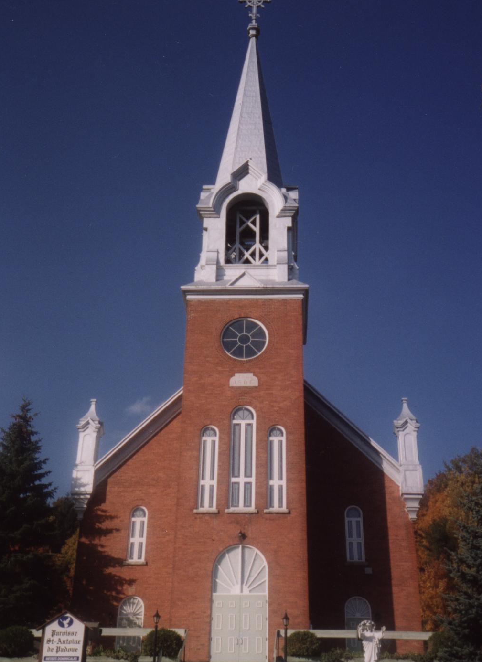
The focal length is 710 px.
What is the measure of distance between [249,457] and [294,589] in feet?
15.6

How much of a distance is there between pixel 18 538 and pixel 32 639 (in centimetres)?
525

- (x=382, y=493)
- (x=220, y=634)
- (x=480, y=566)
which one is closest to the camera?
(x=480, y=566)

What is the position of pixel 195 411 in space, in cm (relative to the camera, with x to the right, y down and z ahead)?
(-167, 292, 2587)

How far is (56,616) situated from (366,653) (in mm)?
8328

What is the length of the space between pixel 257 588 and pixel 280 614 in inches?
44.4

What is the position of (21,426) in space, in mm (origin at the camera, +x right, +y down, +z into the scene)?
(-8002, 3475, 25907)

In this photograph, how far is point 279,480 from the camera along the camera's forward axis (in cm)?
2455

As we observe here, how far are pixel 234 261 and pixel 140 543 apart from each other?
39.0ft

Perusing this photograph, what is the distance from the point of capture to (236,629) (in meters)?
22.5

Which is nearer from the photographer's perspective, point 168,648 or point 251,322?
point 168,648

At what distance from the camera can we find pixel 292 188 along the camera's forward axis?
31.5m

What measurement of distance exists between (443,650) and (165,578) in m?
11.6

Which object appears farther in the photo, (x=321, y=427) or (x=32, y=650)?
(x=321, y=427)

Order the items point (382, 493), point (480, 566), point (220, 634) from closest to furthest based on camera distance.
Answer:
point (480, 566) < point (220, 634) < point (382, 493)

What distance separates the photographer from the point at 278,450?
25.1 meters

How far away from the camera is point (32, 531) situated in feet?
83.3

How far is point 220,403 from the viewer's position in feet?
85.0

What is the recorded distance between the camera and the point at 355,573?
25583 mm

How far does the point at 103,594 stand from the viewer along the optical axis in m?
25.1

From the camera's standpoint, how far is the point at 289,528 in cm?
2357

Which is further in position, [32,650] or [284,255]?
[284,255]

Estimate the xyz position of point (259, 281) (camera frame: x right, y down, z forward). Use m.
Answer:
(0.72, -1.94, 28.02)
